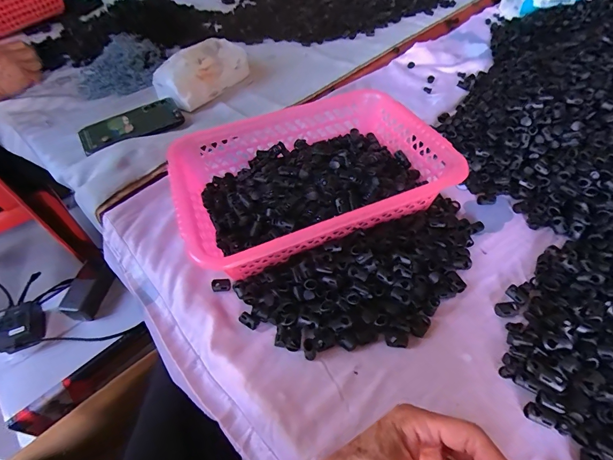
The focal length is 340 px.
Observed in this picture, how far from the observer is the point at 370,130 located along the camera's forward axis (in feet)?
1.642

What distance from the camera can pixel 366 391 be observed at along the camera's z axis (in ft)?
0.958

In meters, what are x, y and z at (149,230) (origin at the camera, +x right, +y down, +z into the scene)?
(-0.197, 0.001, 0.425)

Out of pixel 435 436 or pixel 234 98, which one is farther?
pixel 234 98

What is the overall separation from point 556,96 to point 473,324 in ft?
1.138

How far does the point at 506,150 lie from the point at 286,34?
597mm

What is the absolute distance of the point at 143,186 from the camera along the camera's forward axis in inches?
18.63

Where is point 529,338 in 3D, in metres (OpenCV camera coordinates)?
(0.200, 0.098, 0.308)

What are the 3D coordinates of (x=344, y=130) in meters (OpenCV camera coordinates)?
(0.055, -0.144, 0.495)

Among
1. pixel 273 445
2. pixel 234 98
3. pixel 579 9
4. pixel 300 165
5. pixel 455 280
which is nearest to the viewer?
pixel 273 445

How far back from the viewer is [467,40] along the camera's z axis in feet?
2.419

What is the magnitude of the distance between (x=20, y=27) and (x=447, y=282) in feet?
3.554

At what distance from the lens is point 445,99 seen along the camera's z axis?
1.954ft

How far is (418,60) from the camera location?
67.0 centimetres

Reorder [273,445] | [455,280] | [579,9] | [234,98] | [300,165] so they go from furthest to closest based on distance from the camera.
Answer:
[579,9], [234,98], [300,165], [455,280], [273,445]

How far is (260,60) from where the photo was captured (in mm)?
697

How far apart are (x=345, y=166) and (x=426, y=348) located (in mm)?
215

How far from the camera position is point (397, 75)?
2.129 feet

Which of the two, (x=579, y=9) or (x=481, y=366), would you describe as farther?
(x=579, y=9)

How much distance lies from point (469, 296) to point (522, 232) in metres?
0.119

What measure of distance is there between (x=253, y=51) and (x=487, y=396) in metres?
0.717

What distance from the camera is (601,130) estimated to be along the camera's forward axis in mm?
407

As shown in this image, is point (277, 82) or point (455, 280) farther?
point (277, 82)
